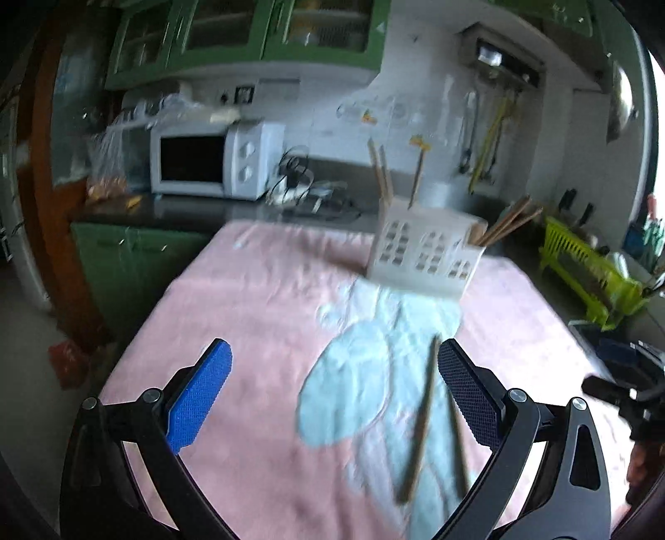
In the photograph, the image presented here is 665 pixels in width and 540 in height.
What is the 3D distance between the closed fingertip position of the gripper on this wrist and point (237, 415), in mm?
160

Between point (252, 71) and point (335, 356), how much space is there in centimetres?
100.4

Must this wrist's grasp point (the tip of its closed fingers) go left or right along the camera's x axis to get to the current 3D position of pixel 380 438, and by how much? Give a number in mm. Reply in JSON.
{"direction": "right", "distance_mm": 44}

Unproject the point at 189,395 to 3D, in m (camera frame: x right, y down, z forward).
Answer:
(-0.049, 0.042, 0.068)

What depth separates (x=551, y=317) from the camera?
42.4cm

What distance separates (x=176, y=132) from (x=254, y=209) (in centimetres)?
39.4

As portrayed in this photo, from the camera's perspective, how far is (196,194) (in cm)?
74.5

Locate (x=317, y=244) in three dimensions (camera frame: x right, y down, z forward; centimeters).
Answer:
(-3.6, -5.2, 53.9)

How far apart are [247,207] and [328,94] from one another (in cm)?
60.4

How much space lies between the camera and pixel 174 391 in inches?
2.58

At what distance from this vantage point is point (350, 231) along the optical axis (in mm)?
667

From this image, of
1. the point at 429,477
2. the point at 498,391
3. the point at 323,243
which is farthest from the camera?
the point at 323,243

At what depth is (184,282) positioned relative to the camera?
0.354m

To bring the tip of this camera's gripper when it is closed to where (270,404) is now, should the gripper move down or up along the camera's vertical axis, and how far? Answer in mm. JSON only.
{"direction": "down", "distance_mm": 100}

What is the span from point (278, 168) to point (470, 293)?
2.299 ft

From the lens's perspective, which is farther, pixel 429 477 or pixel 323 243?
pixel 323 243

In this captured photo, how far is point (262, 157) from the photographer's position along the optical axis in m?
0.710

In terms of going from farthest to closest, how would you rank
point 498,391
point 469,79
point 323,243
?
1. point 469,79
2. point 323,243
3. point 498,391

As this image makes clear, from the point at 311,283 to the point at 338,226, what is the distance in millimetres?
311

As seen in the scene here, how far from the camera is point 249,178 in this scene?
2.356 feet

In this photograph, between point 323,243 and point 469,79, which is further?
point 469,79

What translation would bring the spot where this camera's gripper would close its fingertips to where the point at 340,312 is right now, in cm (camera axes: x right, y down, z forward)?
(0.8, 2.8, 23.1)

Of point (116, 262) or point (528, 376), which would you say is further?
point (116, 262)

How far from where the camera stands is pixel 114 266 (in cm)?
66.9

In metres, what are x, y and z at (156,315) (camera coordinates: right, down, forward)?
(-0.245, 0.064, 0.284)

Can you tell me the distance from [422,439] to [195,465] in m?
0.218

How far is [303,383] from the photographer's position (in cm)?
25.2
